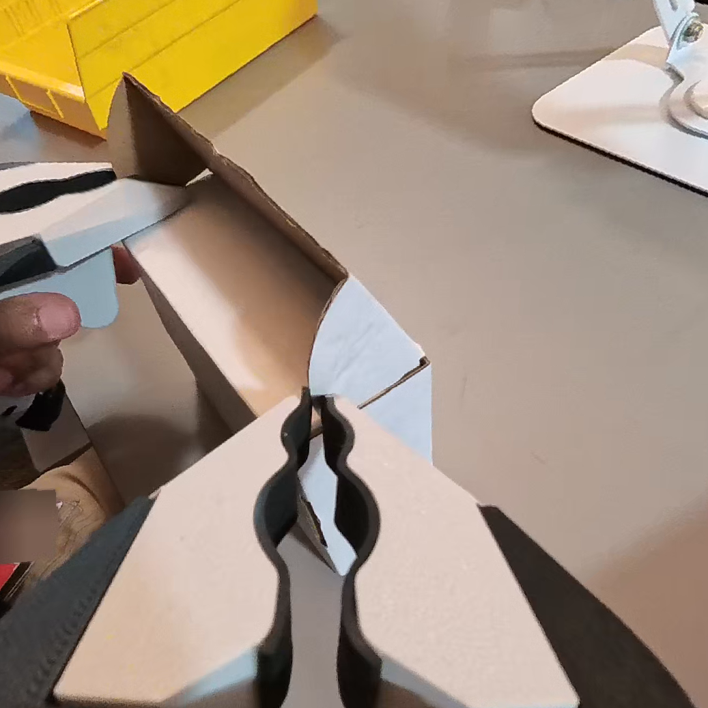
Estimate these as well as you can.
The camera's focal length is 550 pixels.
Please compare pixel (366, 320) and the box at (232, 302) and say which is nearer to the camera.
Closer: pixel (366, 320)
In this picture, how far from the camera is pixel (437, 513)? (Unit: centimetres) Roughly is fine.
Maybe 9 cm.
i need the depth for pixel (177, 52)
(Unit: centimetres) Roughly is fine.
That's 52 cm.
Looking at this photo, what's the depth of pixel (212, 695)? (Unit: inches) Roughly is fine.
Somewhere near 2 in.
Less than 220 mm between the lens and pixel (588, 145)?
no
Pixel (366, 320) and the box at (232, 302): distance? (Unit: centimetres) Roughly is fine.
About 6 cm apart.
